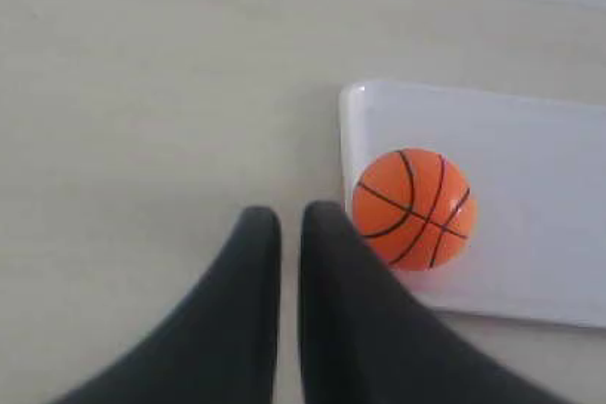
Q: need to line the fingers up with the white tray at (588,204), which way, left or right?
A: right
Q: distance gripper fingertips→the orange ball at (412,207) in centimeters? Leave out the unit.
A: 22.9
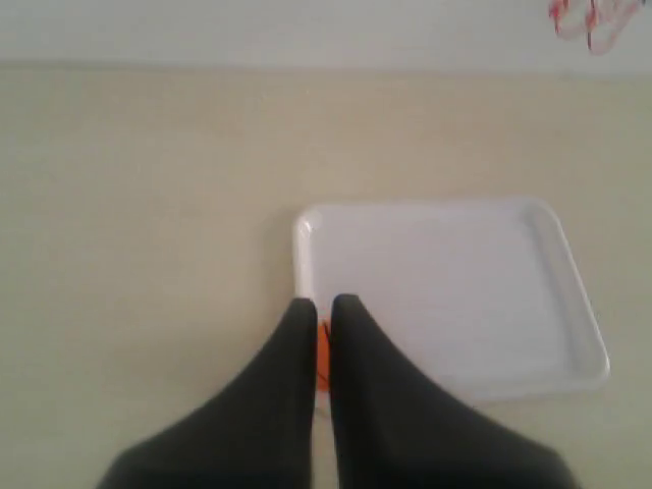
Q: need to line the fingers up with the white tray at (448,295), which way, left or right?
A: right
